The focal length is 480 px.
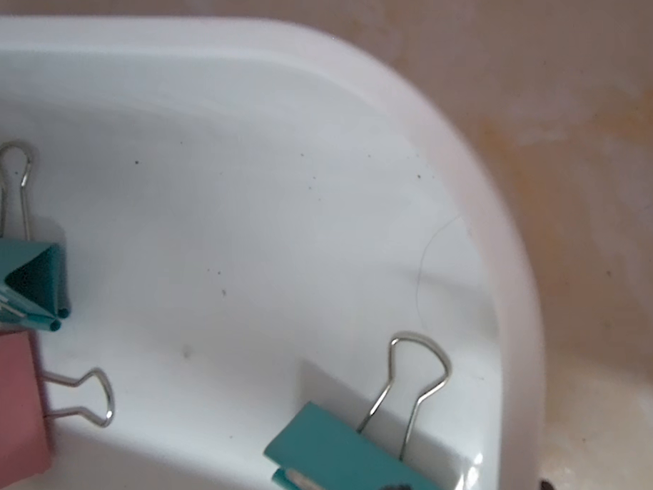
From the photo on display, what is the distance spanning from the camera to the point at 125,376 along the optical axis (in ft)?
0.648

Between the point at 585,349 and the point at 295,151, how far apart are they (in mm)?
99

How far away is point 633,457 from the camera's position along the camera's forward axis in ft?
0.378

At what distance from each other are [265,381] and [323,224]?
0.176 ft

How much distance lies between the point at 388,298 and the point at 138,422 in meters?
0.109

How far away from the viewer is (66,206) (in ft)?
0.665

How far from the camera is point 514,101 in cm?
12.6

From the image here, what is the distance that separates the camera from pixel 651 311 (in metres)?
0.111

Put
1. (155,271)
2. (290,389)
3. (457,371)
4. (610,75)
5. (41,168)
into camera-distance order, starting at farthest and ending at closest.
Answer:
(41,168), (155,271), (290,389), (457,371), (610,75)

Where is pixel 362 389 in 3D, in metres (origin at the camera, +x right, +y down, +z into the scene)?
(0.012, 0.041, 0.150)

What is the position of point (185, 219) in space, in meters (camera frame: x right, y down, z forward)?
(-0.043, -0.008, 0.175)

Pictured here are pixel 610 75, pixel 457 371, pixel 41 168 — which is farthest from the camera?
pixel 41 168

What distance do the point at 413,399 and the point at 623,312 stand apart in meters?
0.065

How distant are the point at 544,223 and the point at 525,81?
3.7 cm

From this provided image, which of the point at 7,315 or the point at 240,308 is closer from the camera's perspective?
the point at 240,308

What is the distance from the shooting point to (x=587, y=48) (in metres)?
0.115

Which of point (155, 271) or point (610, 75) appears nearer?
point (610, 75)

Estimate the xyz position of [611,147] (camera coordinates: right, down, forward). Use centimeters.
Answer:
(7.5, -2.5, 11.3)

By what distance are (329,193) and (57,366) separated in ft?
0.438

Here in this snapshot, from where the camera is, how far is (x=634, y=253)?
11.2 cm

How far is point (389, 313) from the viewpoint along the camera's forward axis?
143 millimetres

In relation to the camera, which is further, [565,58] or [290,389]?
[290,389]

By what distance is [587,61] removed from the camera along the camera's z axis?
0.115 meters
